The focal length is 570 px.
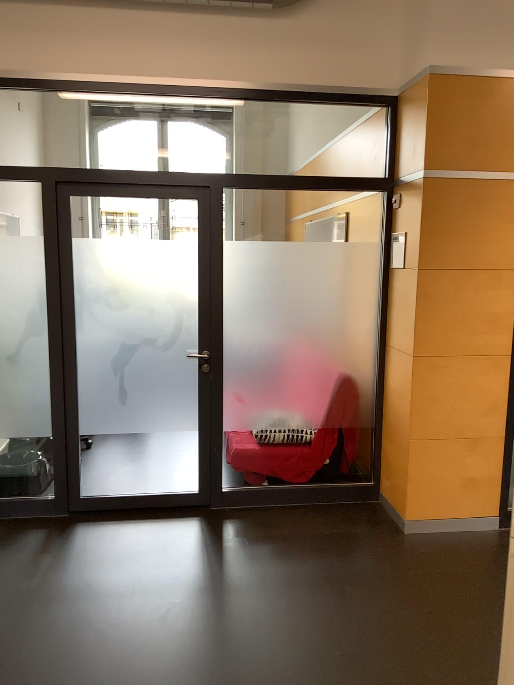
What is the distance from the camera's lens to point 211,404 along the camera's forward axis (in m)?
3.66

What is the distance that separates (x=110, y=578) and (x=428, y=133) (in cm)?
288

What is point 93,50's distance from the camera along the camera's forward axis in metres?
3.27

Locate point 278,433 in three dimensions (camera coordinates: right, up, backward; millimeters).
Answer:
(149, -654, -3779)

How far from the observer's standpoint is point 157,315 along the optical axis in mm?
3584

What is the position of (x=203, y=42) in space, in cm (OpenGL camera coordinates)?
(-31, 173, -337)

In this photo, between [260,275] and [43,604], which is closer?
[43,604]

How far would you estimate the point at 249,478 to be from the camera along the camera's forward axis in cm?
389

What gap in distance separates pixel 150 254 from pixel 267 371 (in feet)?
3.48

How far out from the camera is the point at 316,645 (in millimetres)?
2416

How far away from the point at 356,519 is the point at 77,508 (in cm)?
176

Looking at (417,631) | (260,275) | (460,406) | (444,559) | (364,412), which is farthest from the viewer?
(364,412)

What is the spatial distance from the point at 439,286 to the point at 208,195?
1477 millimetres

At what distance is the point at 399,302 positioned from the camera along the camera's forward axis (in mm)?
3584

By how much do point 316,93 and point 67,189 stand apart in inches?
62.9

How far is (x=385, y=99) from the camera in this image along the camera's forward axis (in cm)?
350

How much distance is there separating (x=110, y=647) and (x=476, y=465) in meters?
2.27

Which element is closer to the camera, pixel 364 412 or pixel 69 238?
pixel 69 238

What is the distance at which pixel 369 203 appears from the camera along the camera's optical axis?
14.5 ft

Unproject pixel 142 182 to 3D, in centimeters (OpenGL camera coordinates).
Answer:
(-70, 93, -347)

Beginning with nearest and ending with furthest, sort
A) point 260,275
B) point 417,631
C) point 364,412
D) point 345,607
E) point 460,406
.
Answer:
1. point 417,631
2. point 345,607
3. point 460,406
4. point 260,275
5. point 364,412

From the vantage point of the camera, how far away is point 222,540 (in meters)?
3.29

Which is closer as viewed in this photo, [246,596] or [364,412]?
[246,596]
